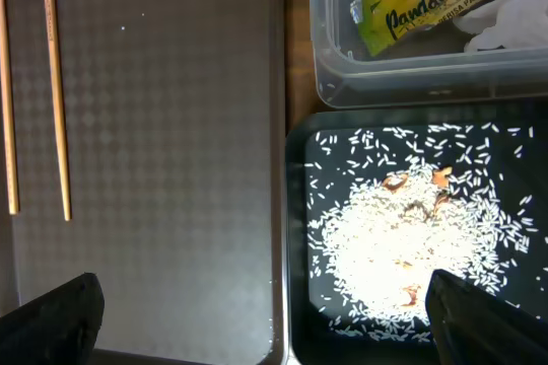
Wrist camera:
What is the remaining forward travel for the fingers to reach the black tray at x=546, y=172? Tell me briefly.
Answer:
Around 134 mm forward.
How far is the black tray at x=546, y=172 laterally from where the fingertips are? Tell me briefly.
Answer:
Estimate: 196 mm right.
